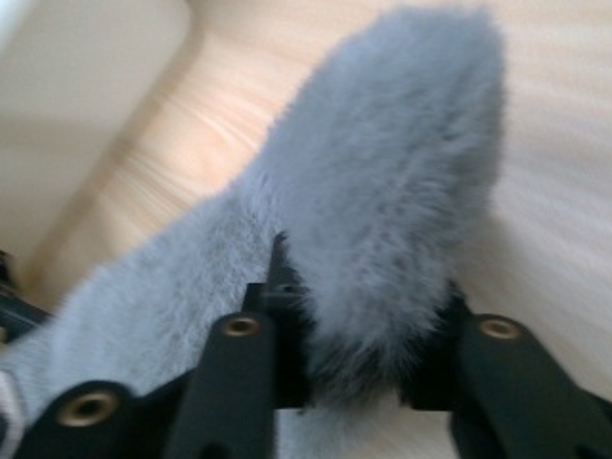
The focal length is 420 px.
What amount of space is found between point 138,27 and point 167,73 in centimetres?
3.6

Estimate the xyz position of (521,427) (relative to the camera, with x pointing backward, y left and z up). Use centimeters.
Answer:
(-4.9, -2.5, -2.3)

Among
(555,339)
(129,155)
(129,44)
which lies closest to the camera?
(555,339)

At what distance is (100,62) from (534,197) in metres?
0.25

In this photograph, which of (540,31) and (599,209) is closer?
(599,209)

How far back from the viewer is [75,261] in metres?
0.28

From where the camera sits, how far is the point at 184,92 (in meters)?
0.28

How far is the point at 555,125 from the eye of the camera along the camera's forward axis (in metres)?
0.15

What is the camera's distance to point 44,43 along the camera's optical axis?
0.22 m

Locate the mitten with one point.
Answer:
[377,192]

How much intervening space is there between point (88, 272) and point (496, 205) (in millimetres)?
239

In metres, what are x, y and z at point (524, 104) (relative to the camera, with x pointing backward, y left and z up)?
(-0.158, -0.083, 0.048)

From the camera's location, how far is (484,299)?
140 millimetres

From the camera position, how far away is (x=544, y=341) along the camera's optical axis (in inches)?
5.00

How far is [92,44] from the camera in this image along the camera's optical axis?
0.24 m

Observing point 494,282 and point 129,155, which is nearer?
point 494,282

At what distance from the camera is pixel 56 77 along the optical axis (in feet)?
0.78

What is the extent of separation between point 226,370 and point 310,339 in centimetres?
2.4
